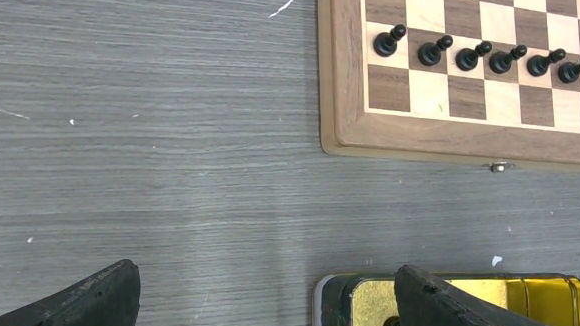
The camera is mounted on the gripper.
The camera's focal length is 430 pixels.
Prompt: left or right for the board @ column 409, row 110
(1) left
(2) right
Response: 2

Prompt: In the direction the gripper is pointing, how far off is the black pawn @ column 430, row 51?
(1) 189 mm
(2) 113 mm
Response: 1

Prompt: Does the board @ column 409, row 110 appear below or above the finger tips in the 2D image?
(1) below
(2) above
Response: 2

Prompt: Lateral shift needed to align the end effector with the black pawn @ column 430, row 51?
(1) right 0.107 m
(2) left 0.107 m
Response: 1

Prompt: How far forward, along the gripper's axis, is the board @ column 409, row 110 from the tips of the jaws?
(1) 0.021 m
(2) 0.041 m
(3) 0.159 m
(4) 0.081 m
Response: 3

